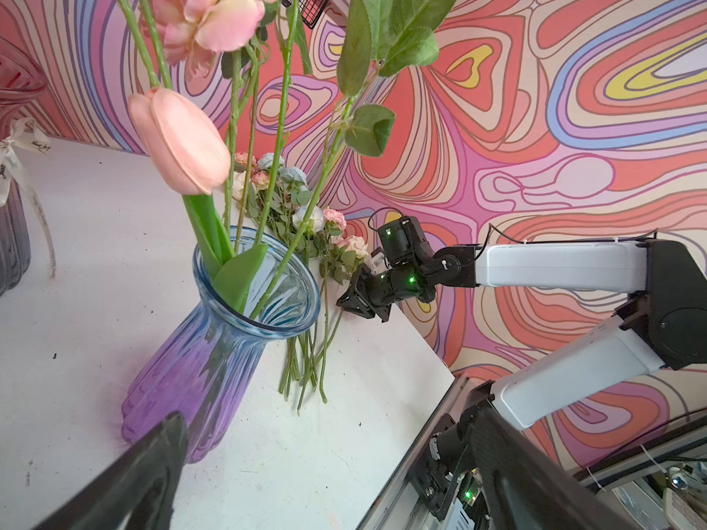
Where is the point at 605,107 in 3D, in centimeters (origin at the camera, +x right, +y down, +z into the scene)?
(50.3, -29.7, 63.1)

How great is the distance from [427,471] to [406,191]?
0.63 metres

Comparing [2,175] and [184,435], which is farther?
[2,175]

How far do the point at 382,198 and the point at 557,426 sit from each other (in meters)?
0.68

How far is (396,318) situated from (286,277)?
563mm

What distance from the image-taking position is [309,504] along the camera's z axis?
346 mm

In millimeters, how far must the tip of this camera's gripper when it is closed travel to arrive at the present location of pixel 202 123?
132

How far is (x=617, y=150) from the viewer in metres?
0.63

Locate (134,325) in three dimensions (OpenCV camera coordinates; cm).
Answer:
(-27.1, 7.0, 34.7)

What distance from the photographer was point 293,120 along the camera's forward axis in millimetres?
820

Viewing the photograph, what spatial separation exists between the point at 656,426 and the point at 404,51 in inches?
32.40

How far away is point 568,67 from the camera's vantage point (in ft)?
2.16

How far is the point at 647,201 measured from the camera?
612mm

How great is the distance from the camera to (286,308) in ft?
0.80

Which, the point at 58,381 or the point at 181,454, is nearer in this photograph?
the point at 181,454

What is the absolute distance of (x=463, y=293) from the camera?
2.618 feet

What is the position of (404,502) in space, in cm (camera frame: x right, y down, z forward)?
(7.0, 31.3, 43.1)

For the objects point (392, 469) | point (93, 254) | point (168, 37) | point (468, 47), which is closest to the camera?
point (168, 37)

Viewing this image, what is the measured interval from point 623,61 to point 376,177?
0.56 meters

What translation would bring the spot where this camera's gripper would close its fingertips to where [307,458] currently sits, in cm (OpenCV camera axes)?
(-5.2, 18.3, 28.6)

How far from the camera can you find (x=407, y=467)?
18.65 inches

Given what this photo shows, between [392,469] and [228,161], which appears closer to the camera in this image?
[228,161]

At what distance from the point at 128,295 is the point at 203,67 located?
0.34 meters

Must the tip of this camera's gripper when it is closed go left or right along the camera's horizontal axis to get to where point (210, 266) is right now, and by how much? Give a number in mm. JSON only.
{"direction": "left", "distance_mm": 83}

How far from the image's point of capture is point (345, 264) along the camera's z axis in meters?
0.76

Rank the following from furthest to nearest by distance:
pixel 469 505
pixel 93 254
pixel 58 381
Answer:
pixel 469 505, pixel 93 254, pixel 58 381

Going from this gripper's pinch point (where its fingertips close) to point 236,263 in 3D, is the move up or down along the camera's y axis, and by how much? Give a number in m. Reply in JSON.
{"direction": "up", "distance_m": 0.050}
